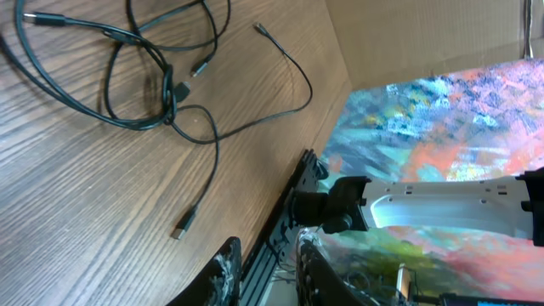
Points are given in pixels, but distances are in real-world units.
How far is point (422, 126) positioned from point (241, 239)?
78.4cm

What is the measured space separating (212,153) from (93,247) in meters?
0.191

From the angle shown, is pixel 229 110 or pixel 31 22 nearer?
pixel 31 22

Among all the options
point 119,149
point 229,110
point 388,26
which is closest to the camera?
point 119,149

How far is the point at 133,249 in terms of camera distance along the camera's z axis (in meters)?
0.308

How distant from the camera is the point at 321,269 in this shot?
0.229 ft

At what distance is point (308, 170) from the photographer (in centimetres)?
60.0

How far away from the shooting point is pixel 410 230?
1.282m

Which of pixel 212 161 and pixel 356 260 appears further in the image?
pixel 356 260

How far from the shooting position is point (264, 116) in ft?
1.715

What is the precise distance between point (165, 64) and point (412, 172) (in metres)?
1.018

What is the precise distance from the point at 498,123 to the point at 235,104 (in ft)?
2.753

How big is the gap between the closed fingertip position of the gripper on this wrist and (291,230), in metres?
0.437

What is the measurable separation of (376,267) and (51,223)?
5.512ft

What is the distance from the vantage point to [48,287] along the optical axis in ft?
0.803

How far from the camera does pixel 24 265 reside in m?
0.233

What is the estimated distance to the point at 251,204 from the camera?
18.69 inches

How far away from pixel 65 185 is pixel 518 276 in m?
1.636

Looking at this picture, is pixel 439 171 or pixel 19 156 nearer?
pixel 19 156

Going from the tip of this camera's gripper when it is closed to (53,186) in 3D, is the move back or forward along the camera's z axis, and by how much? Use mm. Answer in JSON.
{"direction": "forward", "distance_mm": 156}

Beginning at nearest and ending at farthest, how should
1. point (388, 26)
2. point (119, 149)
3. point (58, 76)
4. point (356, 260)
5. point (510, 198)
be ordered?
point (58, 76) < point (119, 149) < point (510, 198) < point (388, 26) < point (356, 260)

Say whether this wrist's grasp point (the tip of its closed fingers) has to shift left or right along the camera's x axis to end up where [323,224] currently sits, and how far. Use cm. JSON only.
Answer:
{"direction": "right", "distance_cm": 8.4}

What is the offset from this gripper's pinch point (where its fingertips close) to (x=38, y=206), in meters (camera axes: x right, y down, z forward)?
(-0.207, 0.014, 0.147)

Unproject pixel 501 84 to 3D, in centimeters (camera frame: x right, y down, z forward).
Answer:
(64.1, -19.3, 76.4)

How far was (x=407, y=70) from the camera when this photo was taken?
83.6cm

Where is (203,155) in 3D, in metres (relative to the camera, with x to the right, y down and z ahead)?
(-0.100, 0.002, 0.398)

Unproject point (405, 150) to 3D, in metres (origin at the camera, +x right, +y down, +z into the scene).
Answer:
(0.495, -0.013, 1.033)
